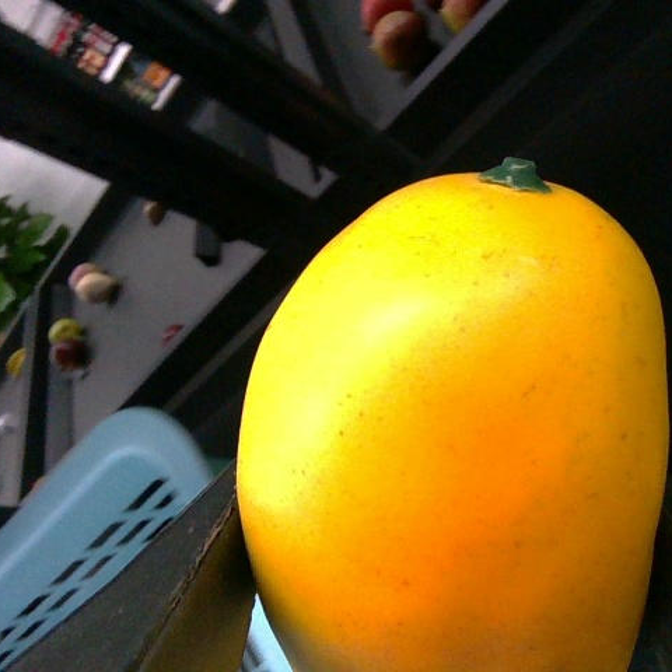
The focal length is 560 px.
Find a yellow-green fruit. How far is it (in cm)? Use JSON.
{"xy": [455, 437], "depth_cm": 6.2}
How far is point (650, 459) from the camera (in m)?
0.070
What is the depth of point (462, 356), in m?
0.062
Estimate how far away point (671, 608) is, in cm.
7.8
